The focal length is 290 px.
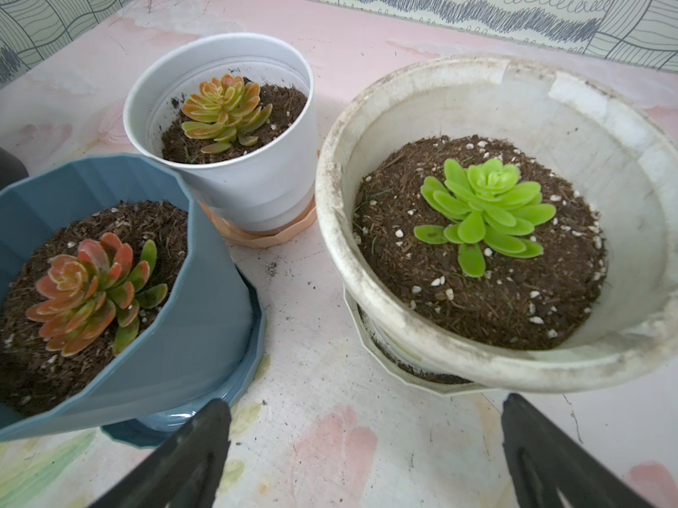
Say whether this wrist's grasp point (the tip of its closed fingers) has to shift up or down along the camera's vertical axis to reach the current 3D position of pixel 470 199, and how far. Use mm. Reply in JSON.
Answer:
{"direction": "up", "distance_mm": 75}

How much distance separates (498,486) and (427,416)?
58 mm

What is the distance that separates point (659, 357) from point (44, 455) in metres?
0.37

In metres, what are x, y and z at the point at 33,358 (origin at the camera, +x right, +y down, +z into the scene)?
(-0.158, 0.051, 0.163)

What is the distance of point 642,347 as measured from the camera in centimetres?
8.4

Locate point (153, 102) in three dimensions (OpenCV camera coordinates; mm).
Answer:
(-139, -107, 226)

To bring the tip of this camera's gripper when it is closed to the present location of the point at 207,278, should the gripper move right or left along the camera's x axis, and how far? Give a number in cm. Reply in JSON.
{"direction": "left", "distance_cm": 7.6}

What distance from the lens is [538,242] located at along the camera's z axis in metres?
0.14

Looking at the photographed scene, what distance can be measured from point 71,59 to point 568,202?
27.64 inches

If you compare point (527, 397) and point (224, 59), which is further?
point (224, 59)

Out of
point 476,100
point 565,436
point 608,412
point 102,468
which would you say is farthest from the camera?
point 102,468

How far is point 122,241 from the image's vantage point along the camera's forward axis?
0.19m

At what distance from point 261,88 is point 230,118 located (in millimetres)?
60

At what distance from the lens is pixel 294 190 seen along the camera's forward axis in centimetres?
23.5

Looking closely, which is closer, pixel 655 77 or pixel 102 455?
pixel 102 455

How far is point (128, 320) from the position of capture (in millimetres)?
158

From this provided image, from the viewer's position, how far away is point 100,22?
1.886 feet

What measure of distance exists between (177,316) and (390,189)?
0.407 ft

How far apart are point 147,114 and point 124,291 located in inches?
5.17

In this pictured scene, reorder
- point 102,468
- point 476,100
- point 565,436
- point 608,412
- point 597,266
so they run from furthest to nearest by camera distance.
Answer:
point 102,468, point 608,412, point 476,100, point 597,266, point 565,436

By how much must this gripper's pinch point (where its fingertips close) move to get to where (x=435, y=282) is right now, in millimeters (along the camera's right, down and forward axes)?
(40, -36, 43)

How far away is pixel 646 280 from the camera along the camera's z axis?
0.11 m

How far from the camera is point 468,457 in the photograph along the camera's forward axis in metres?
0.19

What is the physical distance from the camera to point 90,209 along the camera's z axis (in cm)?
20.3

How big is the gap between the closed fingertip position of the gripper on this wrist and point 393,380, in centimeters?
13.7

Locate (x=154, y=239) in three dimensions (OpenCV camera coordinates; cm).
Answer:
(-11.6, -0.9, 19.2)
